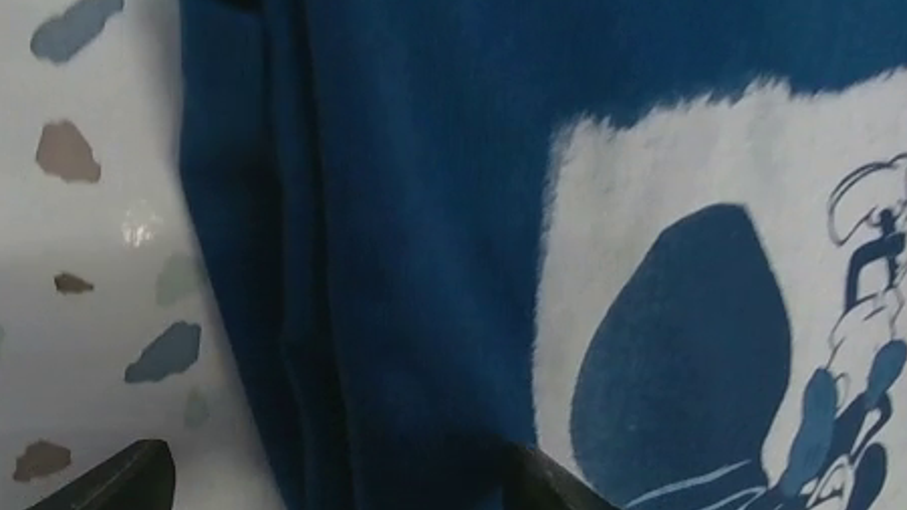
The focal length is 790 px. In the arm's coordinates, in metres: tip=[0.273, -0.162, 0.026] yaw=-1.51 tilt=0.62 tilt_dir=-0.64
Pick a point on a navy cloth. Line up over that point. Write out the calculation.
Navy cloth: pixel (430, 3)
Going straight down, the gripper lands at: (334, 456)
Offset right in the image ≈ 0.014 m
Offset up in the image ≈ 0.079 m
Image right, in the arm's axes = (cos(yaw), sin(yaw)) = (cos(-1.51), sin(-1.51)) = (0.061, -0.998)
Image up, in the arm's axes = (-sin(yaw), cos(yaw)) = (0.998, 0.061)
Move = offset right × image right + offset up × image up = 0.014 × (0.061, -0.998) + 0.079 × (0.998, 0.061) = (0.080, -0.009) m
Goal = tip + move = (0.273, -0.162) + (0.080, -0.009) = (0.353, -0.171) m
Length of the move = √(0.080² + (-0.009)²) = 0.081 m
Already lined up (within 0.02 m)? 0.081 ≥ 0.02, so no
